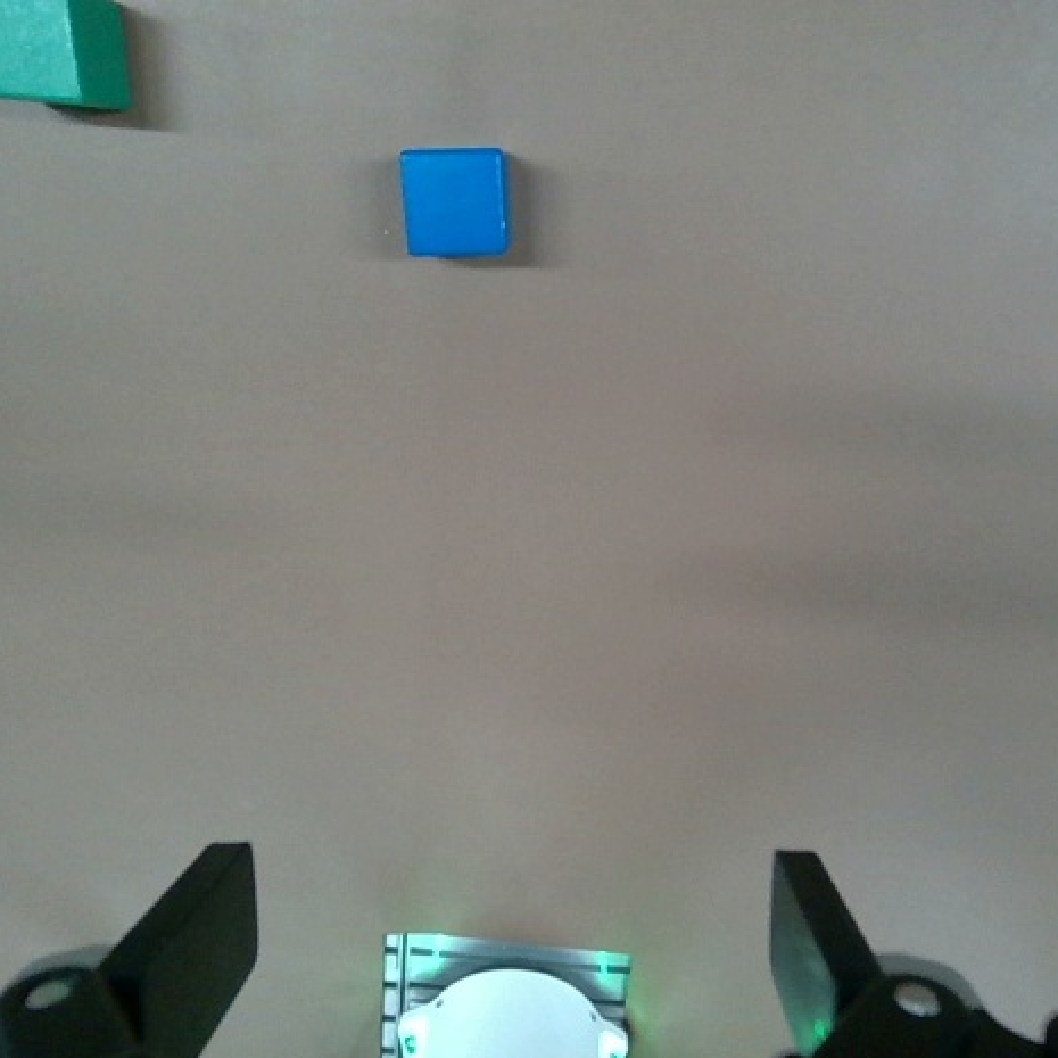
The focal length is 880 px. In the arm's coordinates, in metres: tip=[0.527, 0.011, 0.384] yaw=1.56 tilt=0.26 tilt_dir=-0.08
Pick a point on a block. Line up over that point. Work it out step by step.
Block: at (46, 51)
Going straight down, the gripper lands at: (567, 409)
Error right in the image ≈ -0.240 m
Error up in the image ≈ 0.183 m
Image right, in the arm's axes = (cos(yaw), sin(yaw)) = (cos(1.56), sin(1.56)) = (0.011, 1.000)
Image up, in the arm's axes = (-sin(yaw), cos(yaw)) = (-1.000, 0.011)
Move = error right * image right + error up * image up = -0.240 * (0.011, 1.000) + 0.183 * (-1.000, 0.011) = (-0.186, -0.238) m
New position = tip + move = (0.527, 0.011) + (-0.186, -0.238) = (0.341, -0.227) m
Distance to move = sqrt((-0.186)^2 + (-0.238)^2) = 0.302 m
Lined up before the move (within 0.02 m)? 0.302 >= 0.02, so no
